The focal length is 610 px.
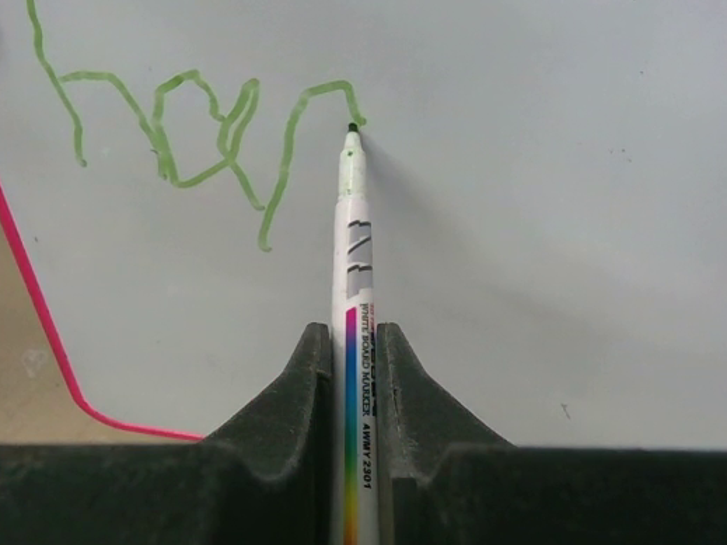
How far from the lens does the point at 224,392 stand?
0.296 meters

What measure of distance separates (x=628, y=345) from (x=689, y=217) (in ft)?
0.205

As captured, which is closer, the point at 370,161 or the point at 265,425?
the point at 265,425

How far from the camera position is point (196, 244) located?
238 mm

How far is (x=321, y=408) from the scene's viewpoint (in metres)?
0.095

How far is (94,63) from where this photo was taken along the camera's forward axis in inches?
7.58

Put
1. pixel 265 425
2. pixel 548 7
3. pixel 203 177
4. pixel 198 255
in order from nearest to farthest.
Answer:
pixel 265 425 → pixel 548 7 → pixel 203 177 → pixel 198 255

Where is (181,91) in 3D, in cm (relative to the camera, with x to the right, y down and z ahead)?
(-5.9, -5.8, 19.6)

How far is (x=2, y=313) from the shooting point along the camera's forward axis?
1.170ft

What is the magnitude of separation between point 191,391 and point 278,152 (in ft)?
0.479

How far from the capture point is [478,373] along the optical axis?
0.868 feet

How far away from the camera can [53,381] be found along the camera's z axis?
1.152 feet

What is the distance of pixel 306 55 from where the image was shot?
0.599 ft

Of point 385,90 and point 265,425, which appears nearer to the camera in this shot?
point 265,425

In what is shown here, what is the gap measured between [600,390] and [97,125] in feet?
0.738

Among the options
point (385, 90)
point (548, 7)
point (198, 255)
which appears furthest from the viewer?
point (198, 255)

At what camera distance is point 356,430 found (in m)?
0.087

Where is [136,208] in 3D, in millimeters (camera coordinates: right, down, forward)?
(-86, -24, 230)

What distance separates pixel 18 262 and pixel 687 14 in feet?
0.850

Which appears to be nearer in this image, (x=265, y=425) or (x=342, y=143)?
(x=265, y=425)

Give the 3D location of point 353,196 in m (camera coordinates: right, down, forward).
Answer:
(-0.003, -0.021, 0.172)

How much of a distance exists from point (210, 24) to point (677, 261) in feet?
0.573

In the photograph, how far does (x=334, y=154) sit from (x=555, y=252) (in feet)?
0.284
